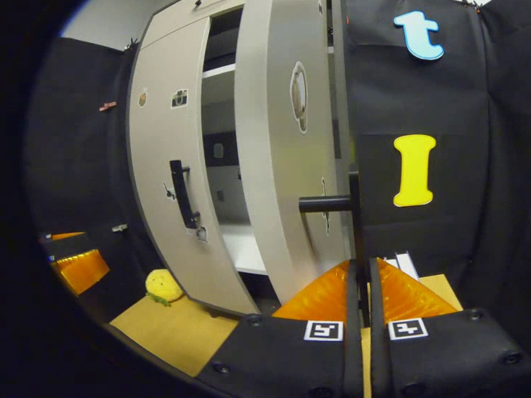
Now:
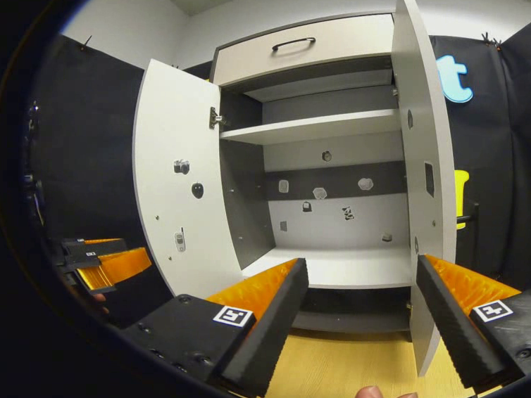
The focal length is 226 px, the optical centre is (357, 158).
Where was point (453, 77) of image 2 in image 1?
[422, 33]
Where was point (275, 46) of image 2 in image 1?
[198, 0]
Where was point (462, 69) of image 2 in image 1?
[433, 26]
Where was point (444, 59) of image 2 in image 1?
[413, 14]
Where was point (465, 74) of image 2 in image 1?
[436, 32]
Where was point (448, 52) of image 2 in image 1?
[418, 8]
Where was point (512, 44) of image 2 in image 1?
[493, 6]
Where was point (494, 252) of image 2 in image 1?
[465, 234]
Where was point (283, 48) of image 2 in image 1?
[205, 0]
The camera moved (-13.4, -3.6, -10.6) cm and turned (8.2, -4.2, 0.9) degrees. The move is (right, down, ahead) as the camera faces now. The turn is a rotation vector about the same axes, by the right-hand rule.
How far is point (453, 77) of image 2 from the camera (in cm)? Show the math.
Same point in image 1: (422, 33)
Lens distortion: too large to triangulate
Depth by eye ~ 89.7 cm
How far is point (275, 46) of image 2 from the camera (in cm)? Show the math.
Same point in image 1: (198, 0)
Lens distortion: too large to triangulate
Depth by eye ~ 45.6 cm
